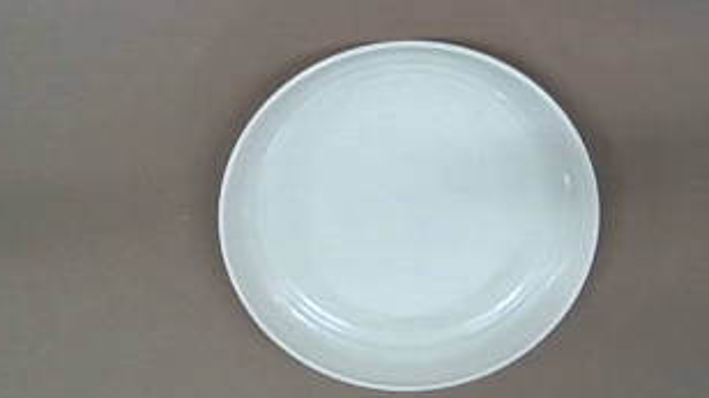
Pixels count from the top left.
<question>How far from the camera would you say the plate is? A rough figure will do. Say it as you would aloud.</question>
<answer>Four hundred seventy-eight millimetres</answer>
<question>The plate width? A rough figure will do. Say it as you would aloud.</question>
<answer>One hundred ninety-eight millimetres</answer>
